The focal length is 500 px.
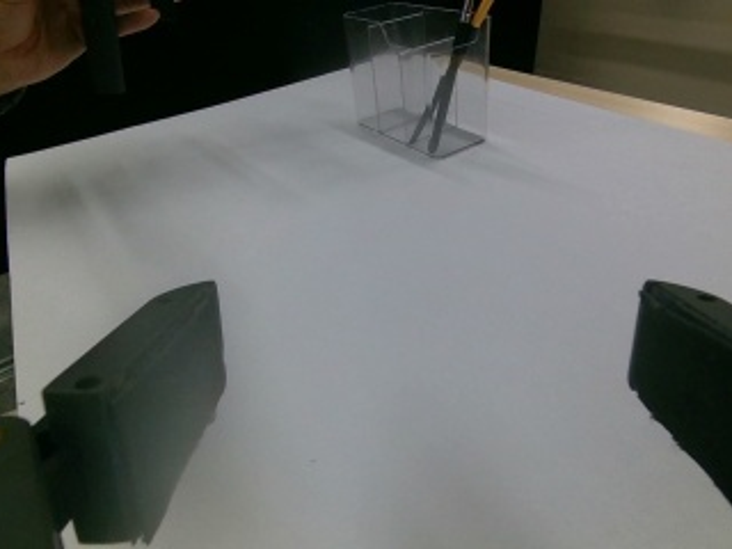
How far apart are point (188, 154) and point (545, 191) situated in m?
0.330

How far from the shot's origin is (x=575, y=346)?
0.230m

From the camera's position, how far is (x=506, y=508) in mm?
175

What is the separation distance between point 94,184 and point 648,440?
463mm

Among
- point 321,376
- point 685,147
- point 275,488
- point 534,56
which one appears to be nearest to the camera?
point 275,488

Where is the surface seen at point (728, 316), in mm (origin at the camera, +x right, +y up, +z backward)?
(56, -7, -75)

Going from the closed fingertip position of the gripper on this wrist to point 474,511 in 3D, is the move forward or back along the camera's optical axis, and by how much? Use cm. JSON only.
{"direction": "forward", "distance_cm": 6.3}

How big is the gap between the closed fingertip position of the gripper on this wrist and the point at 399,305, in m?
0.159

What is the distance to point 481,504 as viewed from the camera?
177 mm

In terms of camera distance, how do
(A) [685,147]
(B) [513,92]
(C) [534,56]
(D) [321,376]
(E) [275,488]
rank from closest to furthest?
1. (E) [275,488]
2. (D) [321,376]
3. (A) [685,147]
4. (B) [513,92]
5. (C) [534,56]

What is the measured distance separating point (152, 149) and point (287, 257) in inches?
10.64

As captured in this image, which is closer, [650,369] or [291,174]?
[650,369]

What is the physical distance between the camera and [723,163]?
1.147 ft

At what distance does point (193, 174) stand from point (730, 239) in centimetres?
40.3

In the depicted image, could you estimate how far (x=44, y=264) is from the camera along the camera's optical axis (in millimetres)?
352

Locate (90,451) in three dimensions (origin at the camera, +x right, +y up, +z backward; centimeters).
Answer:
(-3.5, -2.3, -6.4)

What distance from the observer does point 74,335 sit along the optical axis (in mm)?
286

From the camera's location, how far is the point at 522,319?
0.249 m

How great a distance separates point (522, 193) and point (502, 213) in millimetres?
32

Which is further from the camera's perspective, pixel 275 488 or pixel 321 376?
pixel 321 376

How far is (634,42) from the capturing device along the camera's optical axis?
129.2 cm

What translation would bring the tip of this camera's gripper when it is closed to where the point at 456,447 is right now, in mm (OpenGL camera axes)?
(23, -63, -85)

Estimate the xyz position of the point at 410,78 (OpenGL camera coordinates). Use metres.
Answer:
(0.035, 0.154, -0.390)

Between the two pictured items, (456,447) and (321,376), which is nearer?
(456,447)

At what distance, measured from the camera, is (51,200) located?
17.19 inches

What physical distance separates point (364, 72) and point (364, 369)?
304mm

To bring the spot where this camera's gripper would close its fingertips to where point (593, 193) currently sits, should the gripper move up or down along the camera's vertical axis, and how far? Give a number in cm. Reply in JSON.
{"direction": "up", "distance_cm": 6.3}
